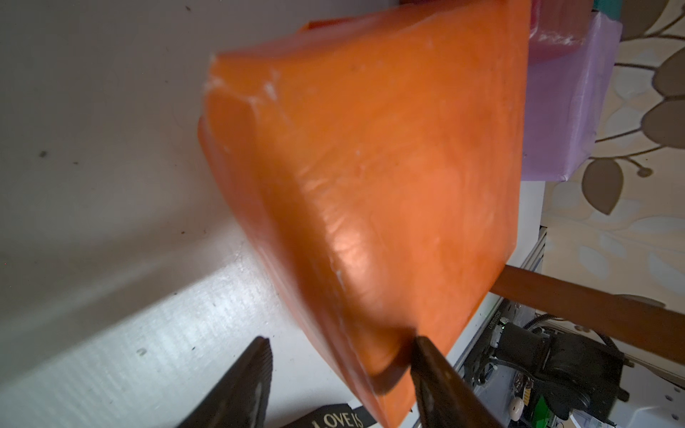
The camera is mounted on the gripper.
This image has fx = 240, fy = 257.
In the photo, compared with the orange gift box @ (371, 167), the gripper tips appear lower.
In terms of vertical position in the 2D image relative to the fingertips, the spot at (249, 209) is further up.
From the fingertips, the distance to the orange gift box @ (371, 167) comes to 0.071 meters.
